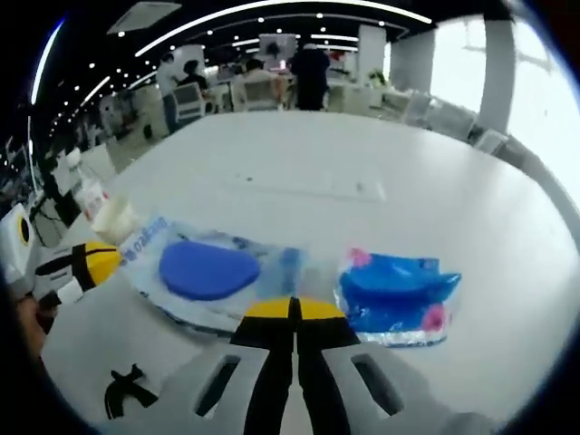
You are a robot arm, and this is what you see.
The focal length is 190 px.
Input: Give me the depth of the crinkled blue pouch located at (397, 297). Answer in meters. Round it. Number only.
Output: 0.14
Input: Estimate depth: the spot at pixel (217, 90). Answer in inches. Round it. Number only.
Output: 107
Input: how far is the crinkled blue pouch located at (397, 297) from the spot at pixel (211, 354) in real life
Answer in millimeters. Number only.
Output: 156
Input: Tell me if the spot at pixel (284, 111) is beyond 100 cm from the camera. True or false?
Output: False
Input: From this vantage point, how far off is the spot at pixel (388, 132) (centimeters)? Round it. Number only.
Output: 57
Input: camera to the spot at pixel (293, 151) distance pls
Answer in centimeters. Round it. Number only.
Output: 42
